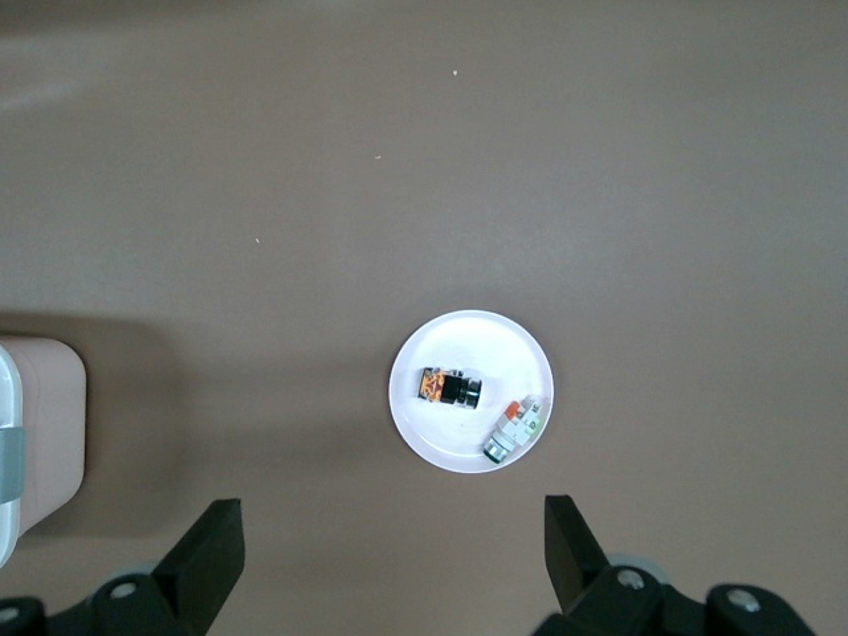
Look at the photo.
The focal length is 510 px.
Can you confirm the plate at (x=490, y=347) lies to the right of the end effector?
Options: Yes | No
Yes
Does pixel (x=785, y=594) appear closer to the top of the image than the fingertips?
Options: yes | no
no
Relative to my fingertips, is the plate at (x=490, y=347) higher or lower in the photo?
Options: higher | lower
higher
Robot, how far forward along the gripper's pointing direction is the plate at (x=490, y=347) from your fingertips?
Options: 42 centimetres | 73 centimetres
42 centimetres
